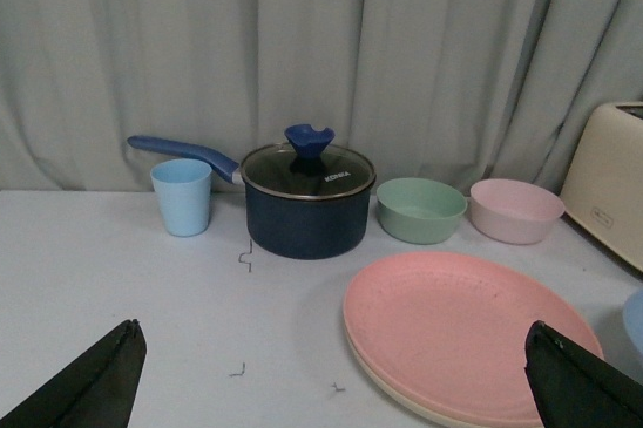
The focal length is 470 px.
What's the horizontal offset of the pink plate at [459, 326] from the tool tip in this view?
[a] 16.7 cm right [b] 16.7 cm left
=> [a]
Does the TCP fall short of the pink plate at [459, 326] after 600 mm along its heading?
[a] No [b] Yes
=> [a]
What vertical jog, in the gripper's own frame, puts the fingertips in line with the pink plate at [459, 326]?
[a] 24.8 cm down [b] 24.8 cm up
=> [a]
